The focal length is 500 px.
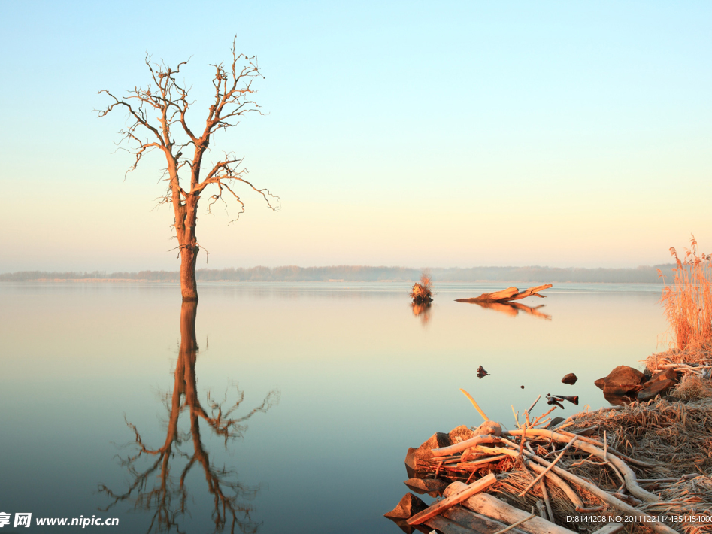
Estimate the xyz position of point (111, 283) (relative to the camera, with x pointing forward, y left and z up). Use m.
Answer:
(69.37, 34.46, -2.32)

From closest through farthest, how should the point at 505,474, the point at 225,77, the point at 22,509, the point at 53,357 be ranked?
1. the point at 22,509
2. the point at 505,474
3. the point at 53,357
4. the point at 225,77

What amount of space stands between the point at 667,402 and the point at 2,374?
8.39 meters

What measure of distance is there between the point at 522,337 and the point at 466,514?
371 inches

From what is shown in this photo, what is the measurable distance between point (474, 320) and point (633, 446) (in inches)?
496

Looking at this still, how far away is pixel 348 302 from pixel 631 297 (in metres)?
19.2

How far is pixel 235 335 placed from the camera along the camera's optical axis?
39.0 feet

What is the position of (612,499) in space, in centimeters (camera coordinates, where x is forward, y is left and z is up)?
(323, -164, -149)

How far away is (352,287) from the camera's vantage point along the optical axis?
55065 mm

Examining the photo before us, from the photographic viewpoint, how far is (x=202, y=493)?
3408mm

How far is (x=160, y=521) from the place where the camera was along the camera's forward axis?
304 centimetres

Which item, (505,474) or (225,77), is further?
(225,77)

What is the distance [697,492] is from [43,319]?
15927 millimetres

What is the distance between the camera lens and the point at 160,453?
4.08m

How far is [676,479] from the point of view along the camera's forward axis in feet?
11.8

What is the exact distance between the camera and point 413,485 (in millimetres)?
3809

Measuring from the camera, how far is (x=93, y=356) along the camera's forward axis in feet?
28.2

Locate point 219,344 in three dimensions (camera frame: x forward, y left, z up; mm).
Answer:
(10313, 2857, -1612)

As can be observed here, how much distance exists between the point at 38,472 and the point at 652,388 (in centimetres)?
688

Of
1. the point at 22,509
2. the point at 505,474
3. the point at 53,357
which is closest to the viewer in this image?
the point at 22,509

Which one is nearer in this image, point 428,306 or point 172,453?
point 172,453

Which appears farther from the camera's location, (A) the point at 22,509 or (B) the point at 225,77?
(B) the point at 225,77

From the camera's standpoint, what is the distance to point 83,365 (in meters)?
7.81
